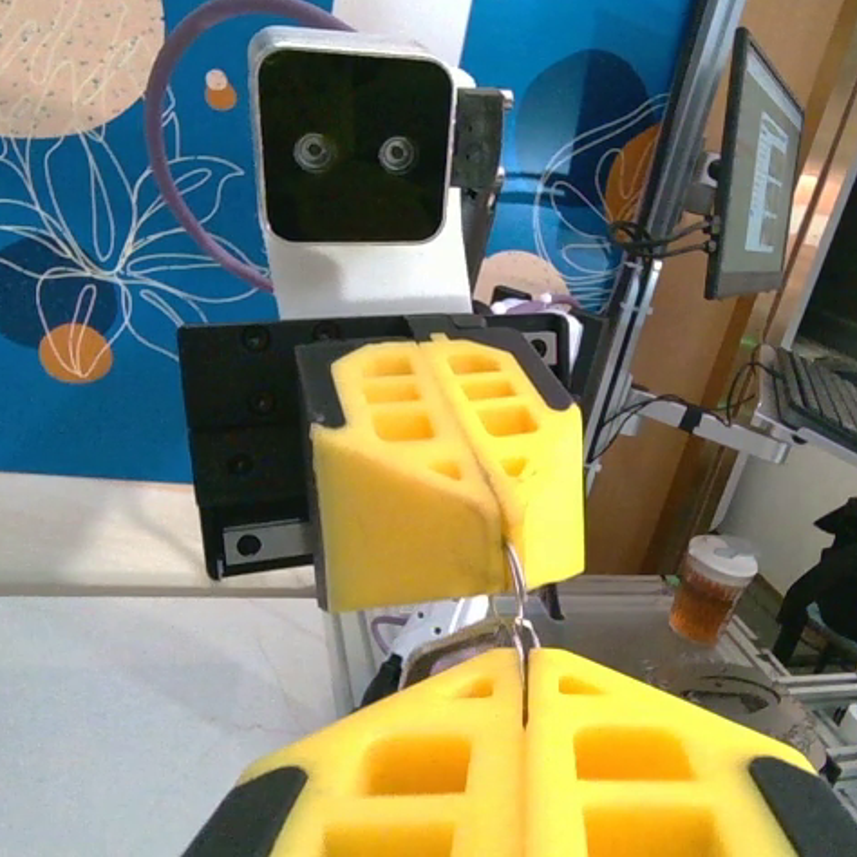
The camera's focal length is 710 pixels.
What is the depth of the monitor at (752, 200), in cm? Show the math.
Physical size: about 22.3 cm
Edges: (742, 294), (769, 62)
Size in pixels = sqrt((769 - 742)^2 + (294 - 62)^2) = 234 px
Depth = focal length * physical size / size in pixels = 710 * 22.3 / 234 = 67.7 cm
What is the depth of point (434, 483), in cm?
11.3
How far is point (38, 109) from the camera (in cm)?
59.6
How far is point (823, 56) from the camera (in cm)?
100.2
